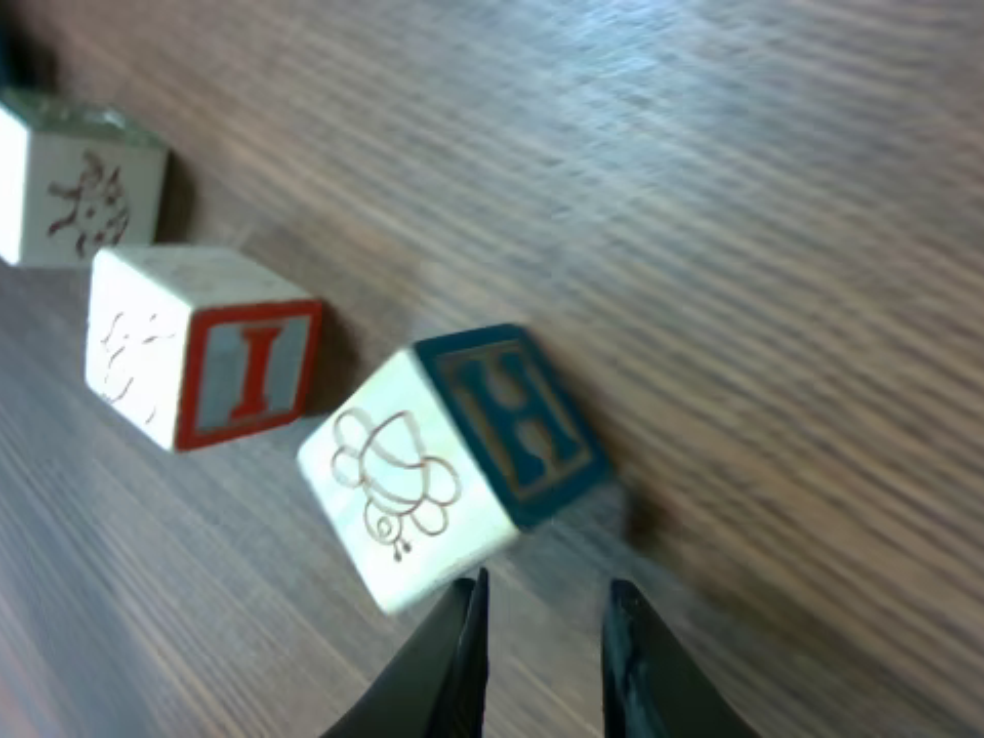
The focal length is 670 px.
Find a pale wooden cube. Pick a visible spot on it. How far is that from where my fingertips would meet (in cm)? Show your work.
Where the fingertips would meet: pixel (543, 611), depth ≈ 9.5 cm
Pale wooden cube: pixel (203, 326), depth ≈ 11.5 cm
Ahead = object depth - fingertip depth = 11.5 - 9.5 = 2.0 cm
Right of the fingertips ≈ -5.9 cm
Down from the fingertips ≈ -4.2 cm
Distance = √(ahead² + right² + down²) = √(2.0² + (-5.9)² + (-4.2)²) = 7.5 cm
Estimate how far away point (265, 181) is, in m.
0.14
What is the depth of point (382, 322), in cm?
12.9
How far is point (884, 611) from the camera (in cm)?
9.1
